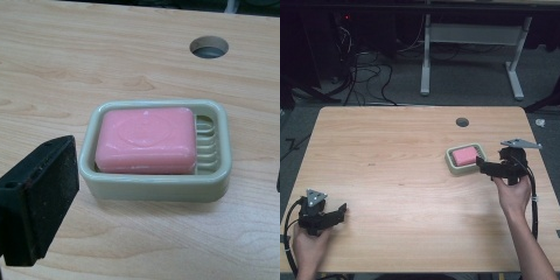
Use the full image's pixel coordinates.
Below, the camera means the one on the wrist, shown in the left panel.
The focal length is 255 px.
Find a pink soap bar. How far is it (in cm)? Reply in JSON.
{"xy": [146, 140], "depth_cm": 19.6}
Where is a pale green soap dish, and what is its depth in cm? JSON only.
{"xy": [155, 187], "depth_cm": 19.4}
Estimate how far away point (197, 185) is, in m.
0.187
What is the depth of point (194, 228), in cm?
19.7
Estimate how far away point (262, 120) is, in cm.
25.2
